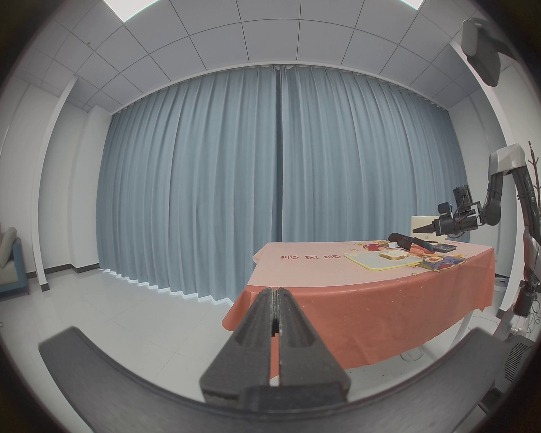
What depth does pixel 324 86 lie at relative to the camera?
1.325 meters

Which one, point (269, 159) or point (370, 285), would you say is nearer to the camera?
point (370, 285)

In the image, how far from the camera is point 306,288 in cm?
29.4

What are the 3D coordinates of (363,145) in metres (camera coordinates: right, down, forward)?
(0.987, -0.750, 1.291)

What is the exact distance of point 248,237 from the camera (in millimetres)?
1366

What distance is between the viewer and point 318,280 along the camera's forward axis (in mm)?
335

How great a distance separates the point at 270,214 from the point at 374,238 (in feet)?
3.555

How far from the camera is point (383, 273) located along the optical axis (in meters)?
0.327

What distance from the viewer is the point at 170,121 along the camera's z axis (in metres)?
1.471

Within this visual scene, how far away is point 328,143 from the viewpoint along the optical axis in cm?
132.2

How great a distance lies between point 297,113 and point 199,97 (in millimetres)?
1284

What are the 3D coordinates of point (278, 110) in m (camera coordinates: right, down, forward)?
(0.100, -1.144, 1.370)

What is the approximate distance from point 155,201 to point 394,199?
268.9cm

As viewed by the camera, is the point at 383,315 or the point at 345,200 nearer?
the point at 383,315

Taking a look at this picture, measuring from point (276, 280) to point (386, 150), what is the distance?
1.801 metres

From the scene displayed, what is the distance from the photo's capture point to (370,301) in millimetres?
257

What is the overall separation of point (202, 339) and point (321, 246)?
43.13 inches

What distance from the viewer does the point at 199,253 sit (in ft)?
4.686

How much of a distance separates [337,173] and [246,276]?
1.363 metres

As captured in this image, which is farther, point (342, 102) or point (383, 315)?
point (342, 102)

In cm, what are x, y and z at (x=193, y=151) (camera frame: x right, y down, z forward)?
(-84.7, -72.2, 144.5)
